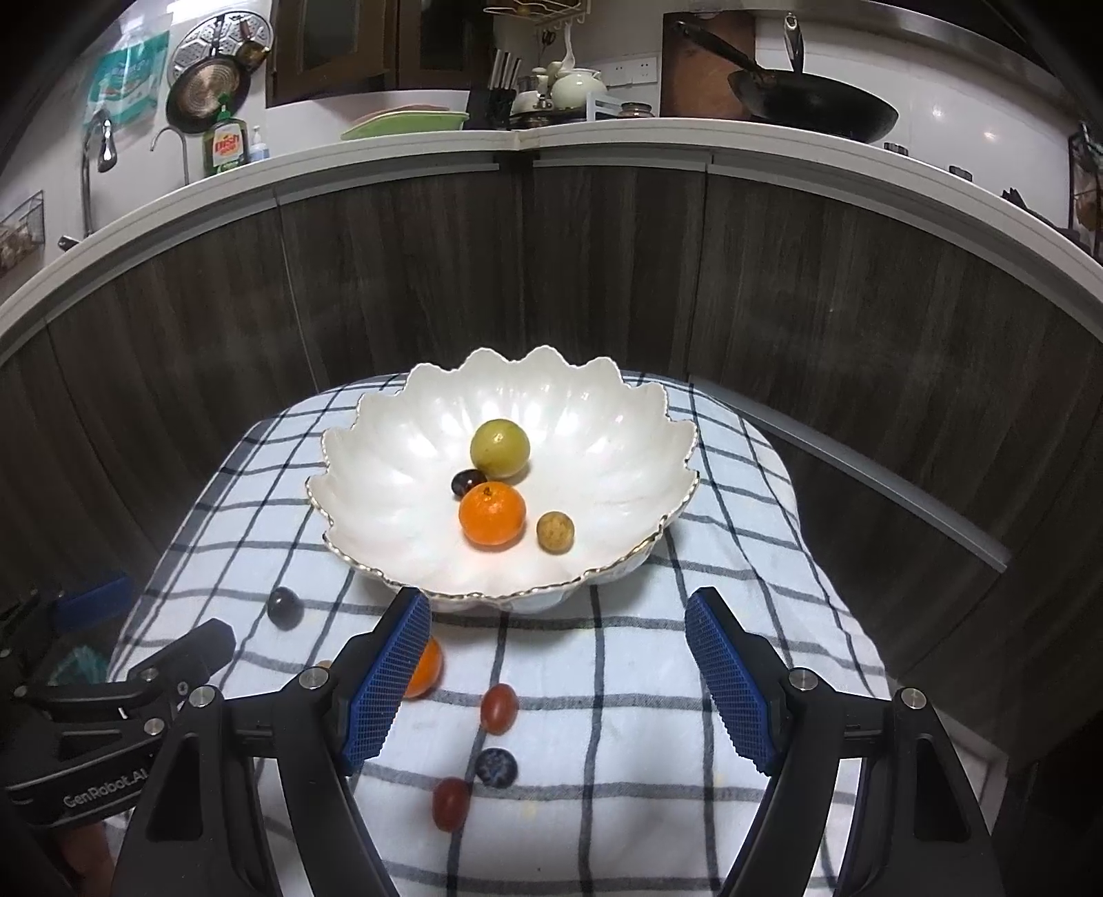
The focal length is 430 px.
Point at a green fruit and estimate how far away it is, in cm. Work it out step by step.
Pixel: (500, 444)
Endpoints: (478, 428), (520, 470)
Size in pixels = sqrt((520 - 478)^2 + (470 - 428)^2) = 59 px
Actual size ≈ 4.7 cm
Distance from the camera = focal length * actual size / size in pixels = 430 * 4.7 / 59 = 34.3 cm
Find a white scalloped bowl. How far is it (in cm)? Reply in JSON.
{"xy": [611, 456], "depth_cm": 36.0}
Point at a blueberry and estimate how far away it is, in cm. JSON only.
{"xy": [496, 767], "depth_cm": 16.9}
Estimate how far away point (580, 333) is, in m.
0.745
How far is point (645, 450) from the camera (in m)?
0.336
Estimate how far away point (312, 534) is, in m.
0.305
